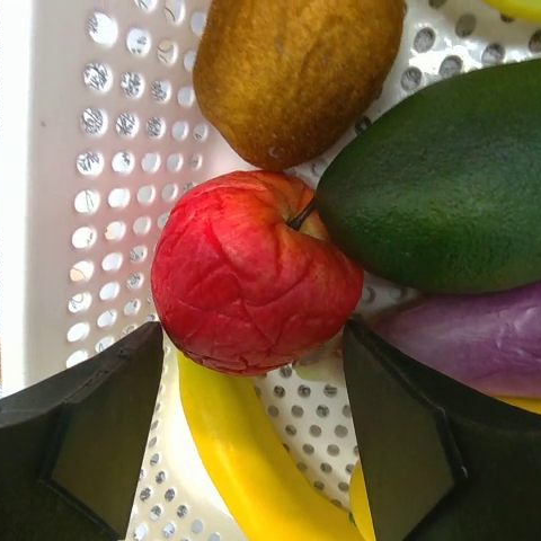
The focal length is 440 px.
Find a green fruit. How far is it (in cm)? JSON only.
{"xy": [477, 188], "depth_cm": 9.7}
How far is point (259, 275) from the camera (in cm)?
11.6
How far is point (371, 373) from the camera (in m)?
0.113
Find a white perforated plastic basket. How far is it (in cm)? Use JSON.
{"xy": [106, 138], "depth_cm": 12.6}
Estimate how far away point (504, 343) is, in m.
0.124
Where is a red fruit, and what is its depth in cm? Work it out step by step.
Location: (251, 292)
Opposite edges: (194, 188), (298, 356)
Size in the image = √((298 − 194)² + (356 − 188)²) = 198 px
Actual size ≈ 5.7 cm
Depth = focal length × actual size / size in the image = 440 × 5.7 / 198 = 12.7 cm
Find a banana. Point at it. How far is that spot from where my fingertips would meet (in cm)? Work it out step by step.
Where the fingertips would meet: at (252, 332), depth ≈ 14.9 cm
Banana: at (267, 495), depth ≈ 18.3 cm
Ahead = object depth − fingertip depth = 18.3 − 14.9 = 3.4 cm
Right of the fingertips ≈ 0.6 cm
Down from the fingertips ≈ 7.2 cm
Straight-line distance = √(ahead² + right² + down²) = √(3.4² + 0.6² + 7.2²) = 8.0 cm
